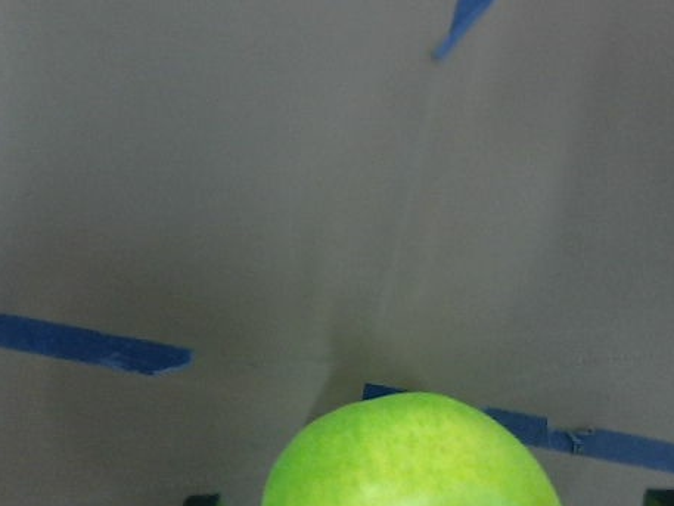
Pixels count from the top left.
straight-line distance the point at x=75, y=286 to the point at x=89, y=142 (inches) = 1.9
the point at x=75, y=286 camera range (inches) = 9.3
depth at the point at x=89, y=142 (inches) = 9.1
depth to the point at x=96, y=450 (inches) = 9.5
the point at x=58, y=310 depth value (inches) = 9.3
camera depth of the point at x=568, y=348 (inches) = 9.8
